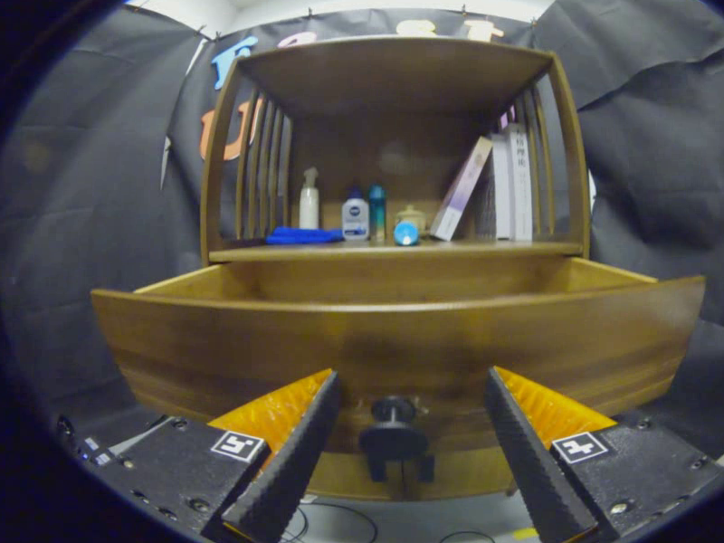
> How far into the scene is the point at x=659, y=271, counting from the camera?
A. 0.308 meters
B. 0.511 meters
B.
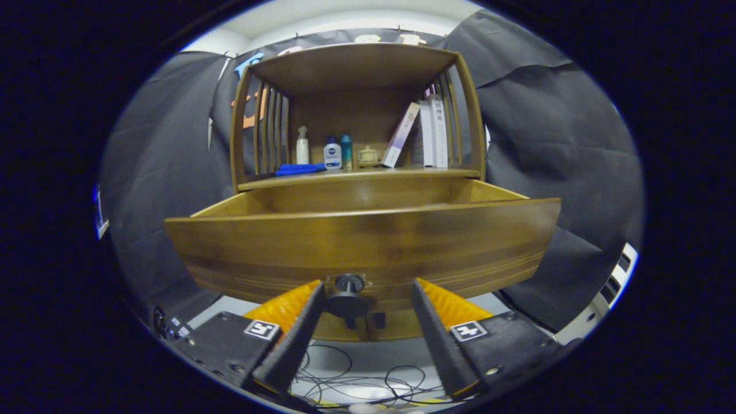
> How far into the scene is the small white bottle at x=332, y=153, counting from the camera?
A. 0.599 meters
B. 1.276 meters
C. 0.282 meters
A.
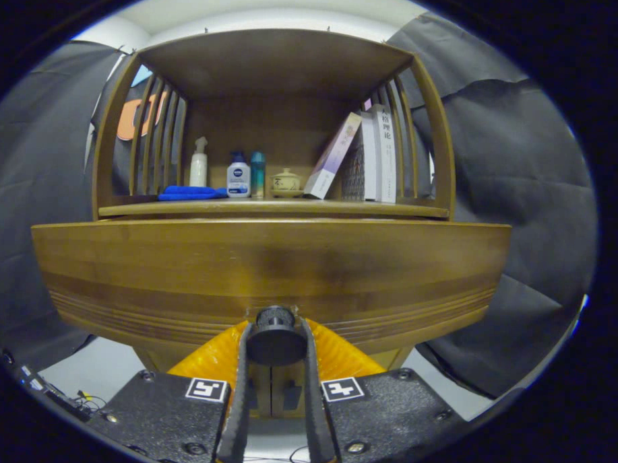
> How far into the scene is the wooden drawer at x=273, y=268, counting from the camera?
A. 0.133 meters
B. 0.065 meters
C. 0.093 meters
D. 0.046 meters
A.
